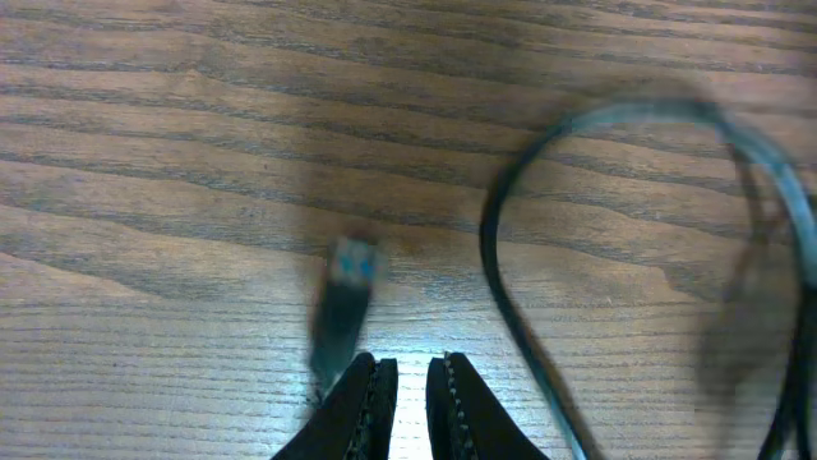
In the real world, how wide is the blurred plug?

The physical width of the blurred plug comes out to 1.6 cm.

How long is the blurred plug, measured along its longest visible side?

Tip to tip, the blurred plug measures about 5.5 cm.

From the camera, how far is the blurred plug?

The blurred plug appears at a camera distance of 13.2 cm.

